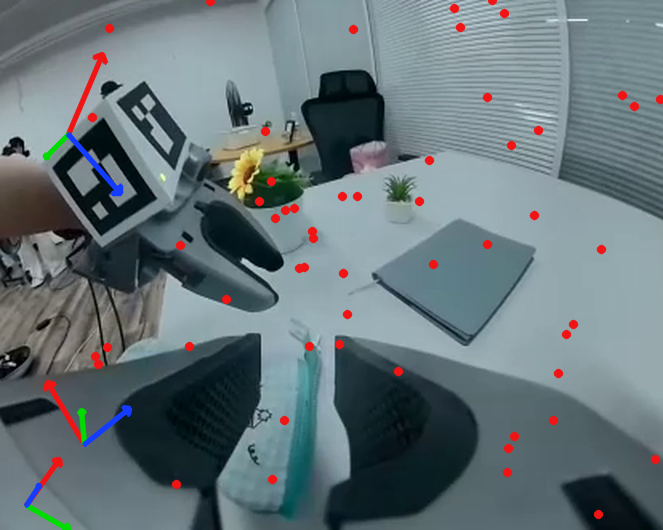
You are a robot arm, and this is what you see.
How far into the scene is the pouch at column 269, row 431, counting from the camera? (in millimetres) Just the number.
179
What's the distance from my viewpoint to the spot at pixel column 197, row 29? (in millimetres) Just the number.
1640
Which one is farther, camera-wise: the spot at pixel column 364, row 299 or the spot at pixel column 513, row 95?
spot at pixel column 513, row 95
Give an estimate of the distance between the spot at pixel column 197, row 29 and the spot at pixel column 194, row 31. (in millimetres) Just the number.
43
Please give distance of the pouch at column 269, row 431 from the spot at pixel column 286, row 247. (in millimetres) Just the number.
281
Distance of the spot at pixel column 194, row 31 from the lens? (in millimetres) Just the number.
1634
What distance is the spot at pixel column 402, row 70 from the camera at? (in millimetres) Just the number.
1021
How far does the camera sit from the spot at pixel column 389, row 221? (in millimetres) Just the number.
464
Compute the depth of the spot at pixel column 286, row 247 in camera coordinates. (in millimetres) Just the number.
405
